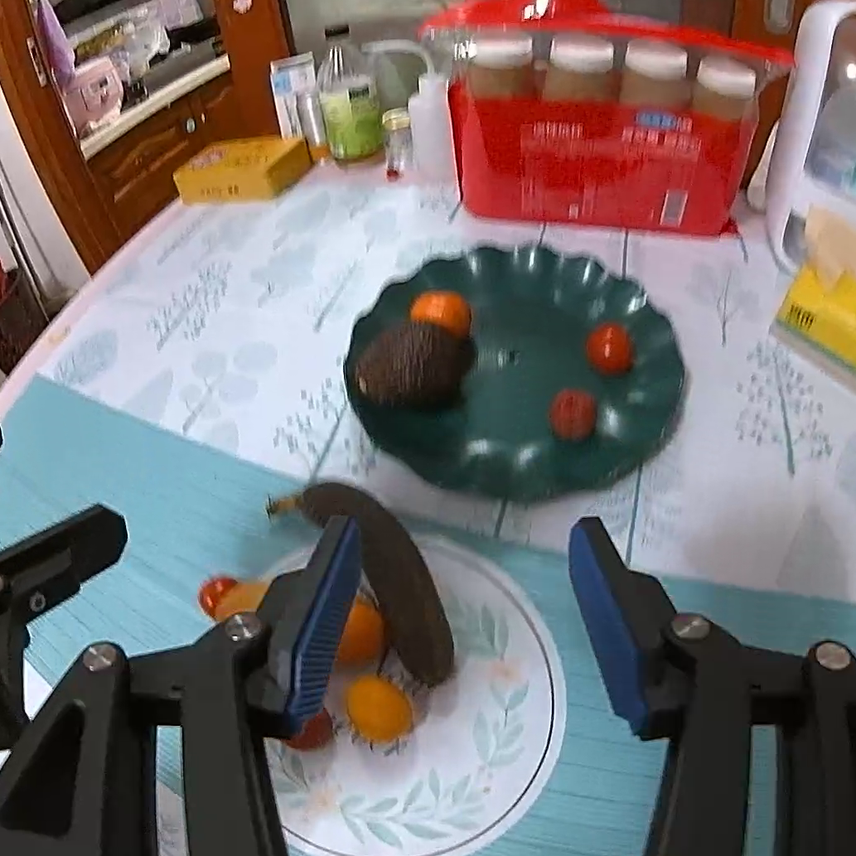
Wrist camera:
For the dark green plate at (627,440), the width is 9.5 inches.
The dark banana is at a depth of 9.8 inches.
The camera's distance to the white floral plate at (463,780) comes out to 8.1 inches.
